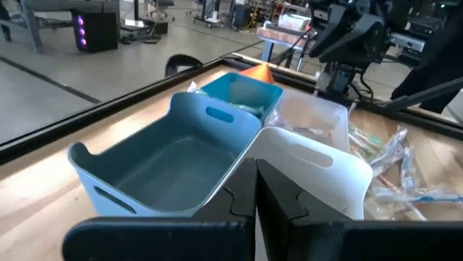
Q: Of the left or right border of the picture, which does the white bin located at (327,170) sit away from?
A: left
Q: Is less or more of the blue bin located at (158,175) found on the photo's left half than on its right half?
A: more
